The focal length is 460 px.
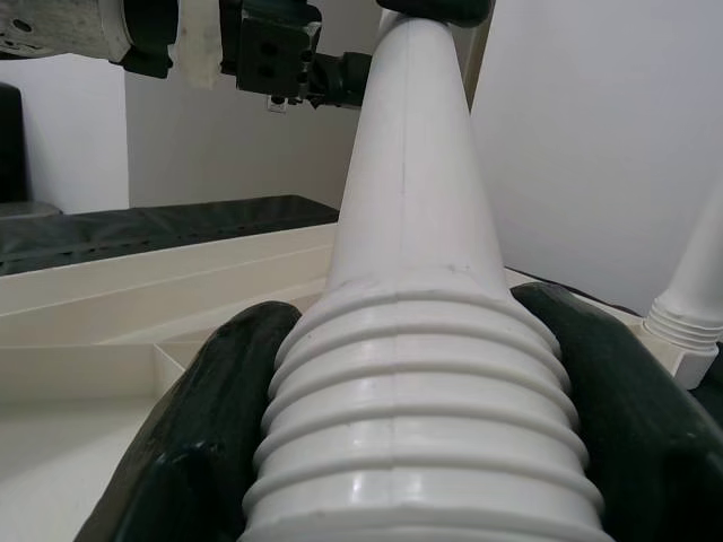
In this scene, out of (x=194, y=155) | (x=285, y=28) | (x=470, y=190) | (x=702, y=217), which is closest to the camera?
(x=470, y=190)

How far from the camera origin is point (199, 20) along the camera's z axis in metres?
0.160

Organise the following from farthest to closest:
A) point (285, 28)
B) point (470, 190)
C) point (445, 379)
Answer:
1. point (285, 28)
2. point (470, 190)
3. point (445, 379)

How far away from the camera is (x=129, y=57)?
17.4cm

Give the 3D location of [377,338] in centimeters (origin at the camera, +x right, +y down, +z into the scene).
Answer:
(0.2, 0.9, 6.1)

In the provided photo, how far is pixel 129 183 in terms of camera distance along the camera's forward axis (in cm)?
79.1

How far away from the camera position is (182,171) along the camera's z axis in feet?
2.767

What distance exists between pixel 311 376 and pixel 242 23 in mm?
149

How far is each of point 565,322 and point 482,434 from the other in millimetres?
25

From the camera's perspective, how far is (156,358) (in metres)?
0.213

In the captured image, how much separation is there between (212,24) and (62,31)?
0.187ft

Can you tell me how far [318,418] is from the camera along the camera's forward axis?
5.9 cm

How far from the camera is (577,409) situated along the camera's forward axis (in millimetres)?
65

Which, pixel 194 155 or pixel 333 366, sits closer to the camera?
pixel 333 366

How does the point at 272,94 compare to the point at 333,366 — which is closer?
the point at 333,366

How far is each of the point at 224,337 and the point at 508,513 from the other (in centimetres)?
4.8

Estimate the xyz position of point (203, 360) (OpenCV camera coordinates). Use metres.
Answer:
(-0.024, 0.014, 0.070)

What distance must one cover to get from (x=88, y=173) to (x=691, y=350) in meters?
0.987

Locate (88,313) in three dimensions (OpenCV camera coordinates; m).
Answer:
(-0.151, 0.026, 0.252)

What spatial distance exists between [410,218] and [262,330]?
30 millimetres

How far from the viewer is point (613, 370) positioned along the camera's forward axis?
0.063m

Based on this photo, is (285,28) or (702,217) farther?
(702,217)

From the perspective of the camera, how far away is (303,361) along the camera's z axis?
0.064m
